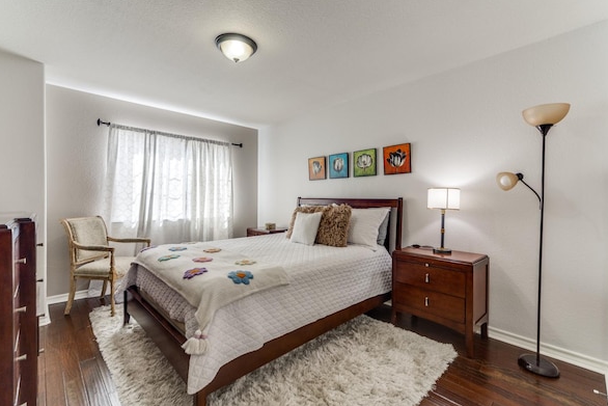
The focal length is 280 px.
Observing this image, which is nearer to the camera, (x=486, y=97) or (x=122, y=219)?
(x=486, y=97)

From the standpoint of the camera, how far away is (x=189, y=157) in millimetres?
4202

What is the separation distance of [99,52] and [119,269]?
2074mm

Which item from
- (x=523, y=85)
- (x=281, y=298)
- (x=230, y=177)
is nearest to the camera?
(x=281, y=298)

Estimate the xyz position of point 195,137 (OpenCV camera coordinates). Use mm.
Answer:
(-1661, -1004, 4276)

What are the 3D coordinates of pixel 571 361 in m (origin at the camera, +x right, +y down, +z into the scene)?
(1.99, 1.18, 2.11)

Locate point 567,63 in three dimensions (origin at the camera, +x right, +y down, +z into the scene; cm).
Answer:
(203, -107, 216)

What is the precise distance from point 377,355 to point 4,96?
12.8ft

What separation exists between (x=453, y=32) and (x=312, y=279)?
220 centimetres

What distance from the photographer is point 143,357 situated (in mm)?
2102

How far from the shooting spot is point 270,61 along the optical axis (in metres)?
2.64

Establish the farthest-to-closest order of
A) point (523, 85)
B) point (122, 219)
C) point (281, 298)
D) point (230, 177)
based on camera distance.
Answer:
point (230, 177) → point (122, 219) → point (523, 85) → point (281, 298)

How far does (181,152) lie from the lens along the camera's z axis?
412cm

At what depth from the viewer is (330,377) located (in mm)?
1897

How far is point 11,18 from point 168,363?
272 cm

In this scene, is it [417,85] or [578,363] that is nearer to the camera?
[578,363]

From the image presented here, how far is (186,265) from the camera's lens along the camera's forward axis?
2018 millimetres

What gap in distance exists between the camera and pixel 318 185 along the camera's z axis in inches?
162

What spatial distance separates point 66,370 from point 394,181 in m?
3.31

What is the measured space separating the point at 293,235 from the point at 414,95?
2038 mm

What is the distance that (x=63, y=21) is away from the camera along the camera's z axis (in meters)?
2.02

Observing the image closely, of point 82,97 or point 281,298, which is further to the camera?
point 82,97

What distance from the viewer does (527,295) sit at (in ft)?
7.66
